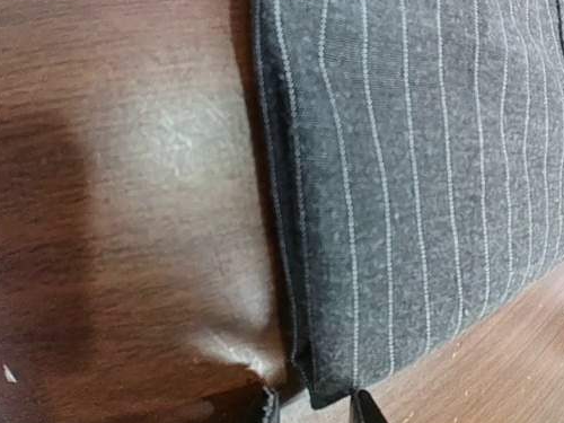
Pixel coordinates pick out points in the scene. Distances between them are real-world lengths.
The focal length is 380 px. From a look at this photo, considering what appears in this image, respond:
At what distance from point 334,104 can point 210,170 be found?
3.1 centimetres

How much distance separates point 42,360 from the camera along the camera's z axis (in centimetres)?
6.8

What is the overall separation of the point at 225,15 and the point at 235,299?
0.068 meters

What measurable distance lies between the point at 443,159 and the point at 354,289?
0.042 metres

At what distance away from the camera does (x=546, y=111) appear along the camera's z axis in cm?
11.8

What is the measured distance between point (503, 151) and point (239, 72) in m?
0.083

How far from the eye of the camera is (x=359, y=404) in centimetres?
8.1

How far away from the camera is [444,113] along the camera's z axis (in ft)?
0.304

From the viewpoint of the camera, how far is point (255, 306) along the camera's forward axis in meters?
0.091

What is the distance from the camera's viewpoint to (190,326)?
84 mm

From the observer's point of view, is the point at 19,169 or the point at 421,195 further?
the point at 421,195

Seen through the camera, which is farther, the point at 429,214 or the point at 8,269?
the point at 429,214

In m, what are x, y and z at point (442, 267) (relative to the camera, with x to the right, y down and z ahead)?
(0.043, 0.015, 0.095)

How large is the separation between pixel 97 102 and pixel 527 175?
13.0 cm

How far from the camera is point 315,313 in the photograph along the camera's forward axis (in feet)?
0.279

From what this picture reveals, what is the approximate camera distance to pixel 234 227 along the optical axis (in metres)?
0.087

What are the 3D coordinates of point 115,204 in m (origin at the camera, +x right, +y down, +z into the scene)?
(-0.035, -0.001, 0.075)

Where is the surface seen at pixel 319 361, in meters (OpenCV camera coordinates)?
(0.009, 0.036, 0.087)

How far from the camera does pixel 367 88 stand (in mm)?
83

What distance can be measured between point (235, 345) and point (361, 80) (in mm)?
70

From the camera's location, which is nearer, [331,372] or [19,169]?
[19,169]
